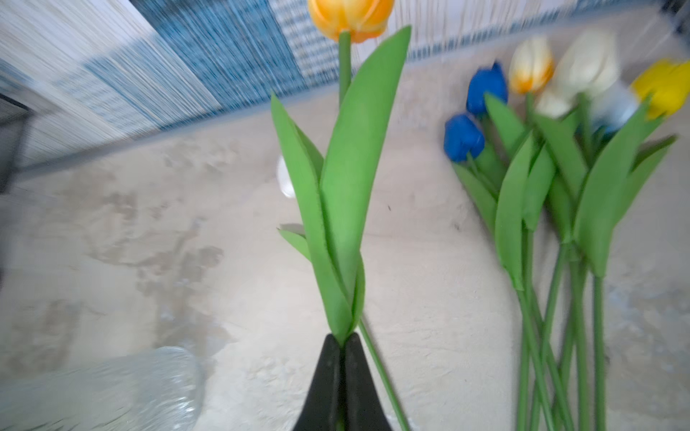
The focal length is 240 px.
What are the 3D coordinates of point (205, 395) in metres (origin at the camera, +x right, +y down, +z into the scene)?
(-0.132, 0.167, 0.235)

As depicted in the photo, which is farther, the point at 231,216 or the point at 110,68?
the point at 110,68

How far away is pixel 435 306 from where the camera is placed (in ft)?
0.673

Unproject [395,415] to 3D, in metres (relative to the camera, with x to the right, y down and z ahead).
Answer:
(0.043, 0.148, 0.189)

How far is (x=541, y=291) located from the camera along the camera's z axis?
0.620 ft

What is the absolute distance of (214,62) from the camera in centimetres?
32.2

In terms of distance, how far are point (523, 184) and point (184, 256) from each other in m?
0.356

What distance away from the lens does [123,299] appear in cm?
30.2

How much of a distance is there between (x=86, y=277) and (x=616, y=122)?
1.941 feet

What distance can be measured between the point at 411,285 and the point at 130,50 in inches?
16.55

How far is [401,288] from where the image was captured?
217 mm

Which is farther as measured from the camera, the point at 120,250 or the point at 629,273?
the point at 120,250

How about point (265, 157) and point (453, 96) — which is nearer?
point (453, 96)

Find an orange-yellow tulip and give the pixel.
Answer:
[351, 18]

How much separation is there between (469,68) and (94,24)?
429 mm

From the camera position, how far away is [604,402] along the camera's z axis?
156mm

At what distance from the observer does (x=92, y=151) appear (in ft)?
1.432

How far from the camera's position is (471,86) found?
22.6cm
